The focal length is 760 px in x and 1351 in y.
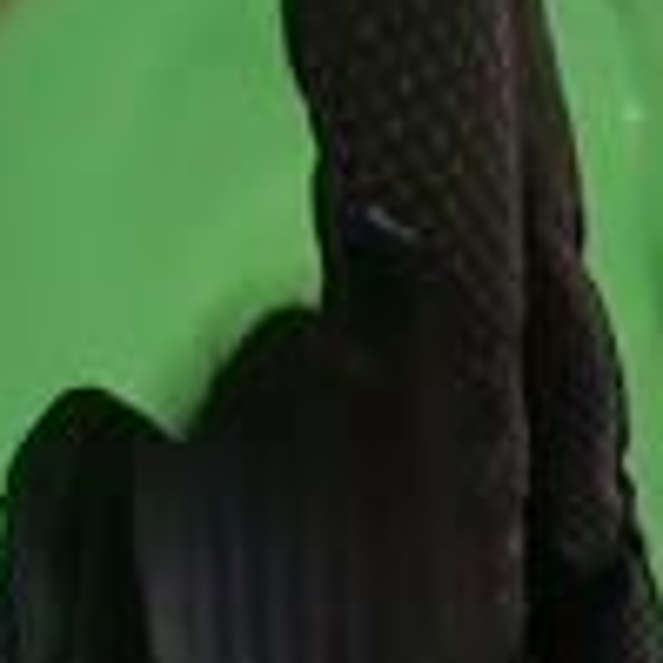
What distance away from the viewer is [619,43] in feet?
4.067

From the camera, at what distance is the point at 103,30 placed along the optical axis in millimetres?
1158

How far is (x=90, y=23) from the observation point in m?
1.154

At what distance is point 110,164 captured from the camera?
1.181 m

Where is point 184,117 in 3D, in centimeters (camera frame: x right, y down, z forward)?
(-22.3, -18.0, 118.3)

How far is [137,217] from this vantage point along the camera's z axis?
1192 millimetres

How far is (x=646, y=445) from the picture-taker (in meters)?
1.296

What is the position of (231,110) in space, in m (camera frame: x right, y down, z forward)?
(-0.152, -0.187, 1.190)

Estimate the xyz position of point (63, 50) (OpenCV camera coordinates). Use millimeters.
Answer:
(-393, -229, 1156)

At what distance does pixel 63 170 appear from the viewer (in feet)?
3.862

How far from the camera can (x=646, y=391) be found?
1.289 meters

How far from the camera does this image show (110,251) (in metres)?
1.195
